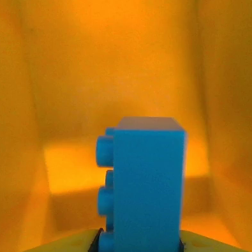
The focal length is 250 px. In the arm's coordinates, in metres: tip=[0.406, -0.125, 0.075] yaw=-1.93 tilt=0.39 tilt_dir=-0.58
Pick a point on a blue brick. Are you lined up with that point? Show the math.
Blue brick: pixel (142, 203)
Going straight down, the gripper lands at: (136, 242)
Offset right in the picture ≈ 0.000 m
Offset up in the picture ≈ 0.022 m
Picture right, in the arm's axes = (cos(yaw), sin(yaw)) = (cos(-1.93), sin(-1.93)) = (-0.352, -0.936)
Picture up, in the arm's axes = (-sin(yaw), cos(yaw)) = (0.936, -0.352)
Move = offset right * picture right + offset up * picture up = 0.000 * (-0.352, -0.936) + 0.022 * (0.936, -0.352) = (0.021, -0.008) m
Target = tip + move = (0.406, -0.125) + (0.021, -0.008) = (0.427, -0.133) m
Distance to move = sqrt(0.021^2 + (-0.008)^2) = 0.022 m
Lined up (within 0.02 m)? 0.022 >= 0.02, so no
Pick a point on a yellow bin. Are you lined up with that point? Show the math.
Yellow bin: pixel (249, 127)
Going straight down, the gripper lands at: (136, 242)
Offset right in the picture ≈ 0.047 m
Offset up in the picture ≈ 0.043 m
Picture right, in the arm's axes = (cos(yaw), sin(yaw)) = (cos(-1.93), sin(-1.93)) = (-0.352, -0.936)
Picture up, in the arm's axes = (-sin(yaw), cos(yaw)) = (0.936, -0.352)
Move = offset right * picture right + offset up * picture up = 0.047 * (-0.352, -0.936) + 0.043 * (0.936, -0.352) = (0.024, -0.059) m
Target = tip + move = (0.406, -0.125) + (0.024, -0.059) = (0.430, -0.184) m
Distance to move = sqrt(0.024^2 + (-0.059)^2) = 0.064 m
Lined up (within 0.02 m)? 0.064 >= 0.02, so no
